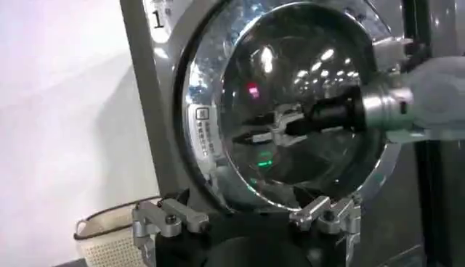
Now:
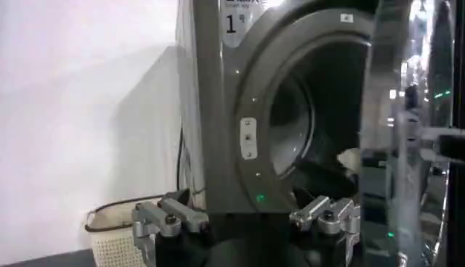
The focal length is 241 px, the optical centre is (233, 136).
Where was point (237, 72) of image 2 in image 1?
[173, 68]
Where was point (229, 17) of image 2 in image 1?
[155, 12]
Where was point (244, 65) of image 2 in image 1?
[178, 59]
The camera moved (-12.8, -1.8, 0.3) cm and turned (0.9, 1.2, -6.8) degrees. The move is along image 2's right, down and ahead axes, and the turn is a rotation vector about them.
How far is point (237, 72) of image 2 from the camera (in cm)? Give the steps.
In image 1: (173, 68)
Lens distortion: small
Without the rotation = (173, 68) rotated by (-0.9, -1.2, 6.8) degrees = (176, 65)
Parallax in x = 176 − 237 = -61 px
Pixels from centre = 176 − 233 = -57 px
Depth = (focal length × move right − pixels from centre × move ahead) / parallax = (241 × (-12.8) − (-57) × 0.3) / (-61) = (-3084.8 − (-17.1)) / (-61) = -3067.7 / (-61) = 50.3 cm
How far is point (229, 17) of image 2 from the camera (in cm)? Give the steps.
In image 1: (155, 12)
Lens distortion: small
Without the rotation = (155, 12) rotated by (-0.9, -1.2, 6.8) degrees = (165, 7)
Parallax in x = 165 − 229 = -64 px
Pixels from centre = 165 − 233 = -68 px
Depth = (focal length × move right − pixels from centre × move ahead) / parallax = (241 × (-12.8) − (-68) × 0.3) / (-64) = (-3084.8 − (-20.4)) / (-64) = -3064.4 / (-64) = 47.9 cm
